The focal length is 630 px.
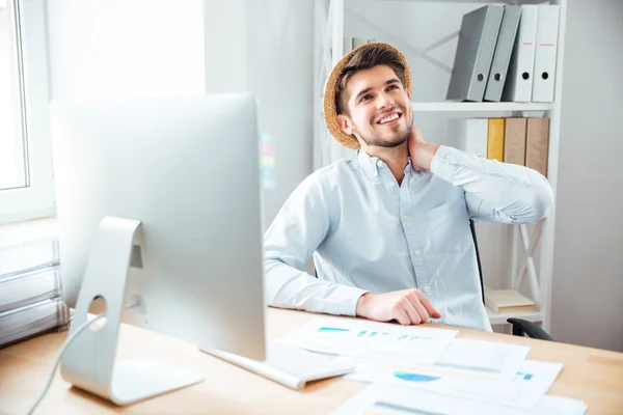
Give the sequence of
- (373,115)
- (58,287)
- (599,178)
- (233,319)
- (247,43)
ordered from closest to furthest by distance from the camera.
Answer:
(233,319) < (58,287) < (373,115) < (247,43) < (599,178)

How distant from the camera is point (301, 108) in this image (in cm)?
260

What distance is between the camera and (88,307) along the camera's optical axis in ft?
3.39

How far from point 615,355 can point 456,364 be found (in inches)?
12.7

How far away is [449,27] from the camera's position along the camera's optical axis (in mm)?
2613

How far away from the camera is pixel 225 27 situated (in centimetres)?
214

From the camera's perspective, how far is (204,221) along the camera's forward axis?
0.93m

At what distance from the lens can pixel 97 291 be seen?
1018 mm

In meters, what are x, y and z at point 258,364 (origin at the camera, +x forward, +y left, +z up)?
(1.11, 0.09, -0.28)

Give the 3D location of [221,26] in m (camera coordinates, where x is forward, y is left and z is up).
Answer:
(2.11, 0.30, 0.61)

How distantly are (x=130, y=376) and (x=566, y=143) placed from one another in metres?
2.27

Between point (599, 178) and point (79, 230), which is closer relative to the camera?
point (79, 230)

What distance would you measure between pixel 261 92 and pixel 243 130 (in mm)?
1586

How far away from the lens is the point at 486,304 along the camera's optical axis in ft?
8.29

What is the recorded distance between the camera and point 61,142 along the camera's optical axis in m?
1.10

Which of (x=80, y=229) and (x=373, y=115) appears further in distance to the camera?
(x=373, y=115)

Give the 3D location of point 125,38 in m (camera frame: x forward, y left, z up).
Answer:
(1.95, 0.58, 0.52)

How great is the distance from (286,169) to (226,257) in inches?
66.4

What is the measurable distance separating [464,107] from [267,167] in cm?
81

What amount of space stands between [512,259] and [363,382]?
1896 millimetres

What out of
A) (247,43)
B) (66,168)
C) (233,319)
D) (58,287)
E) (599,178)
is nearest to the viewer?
(233,319)

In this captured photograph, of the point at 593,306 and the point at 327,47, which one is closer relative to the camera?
the point at 327,47

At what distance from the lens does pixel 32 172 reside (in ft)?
6.35
